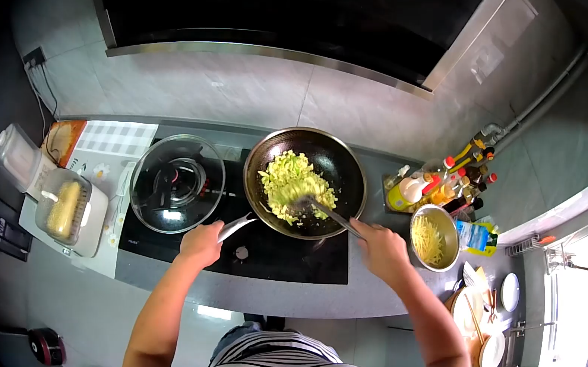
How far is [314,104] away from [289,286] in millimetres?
554

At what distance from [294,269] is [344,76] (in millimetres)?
571

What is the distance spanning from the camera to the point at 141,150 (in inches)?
28.43

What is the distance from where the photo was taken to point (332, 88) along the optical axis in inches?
24.36

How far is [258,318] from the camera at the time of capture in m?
1.175

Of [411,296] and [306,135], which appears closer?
[411,296]

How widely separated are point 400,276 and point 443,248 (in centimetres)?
52.5

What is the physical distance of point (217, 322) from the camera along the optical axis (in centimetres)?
110.9

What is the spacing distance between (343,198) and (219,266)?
0.445 metres

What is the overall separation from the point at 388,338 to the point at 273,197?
4.237 feet

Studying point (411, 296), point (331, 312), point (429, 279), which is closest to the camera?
point (411, 296)

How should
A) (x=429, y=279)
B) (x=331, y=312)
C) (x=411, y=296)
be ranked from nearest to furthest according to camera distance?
(x=411, y=296), (x=331, y=312), (x=429, y=279)

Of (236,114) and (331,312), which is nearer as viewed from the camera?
(331,312)

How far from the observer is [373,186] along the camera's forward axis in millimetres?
831

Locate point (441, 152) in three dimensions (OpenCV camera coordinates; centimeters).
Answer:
(62.2, -13.9, 82.2)

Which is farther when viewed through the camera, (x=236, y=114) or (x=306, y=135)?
(x=236, y=114)

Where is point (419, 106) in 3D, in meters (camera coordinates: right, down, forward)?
(0.394, -0.250, 0.623)

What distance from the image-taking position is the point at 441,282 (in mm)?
681

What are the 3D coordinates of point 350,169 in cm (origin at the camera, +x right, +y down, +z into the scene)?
(16.1, -4.1, 64.2)

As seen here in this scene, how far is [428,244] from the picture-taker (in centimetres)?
69.4

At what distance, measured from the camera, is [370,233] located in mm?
386

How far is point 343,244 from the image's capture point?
0.664 meters

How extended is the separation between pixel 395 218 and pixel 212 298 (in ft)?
2.306
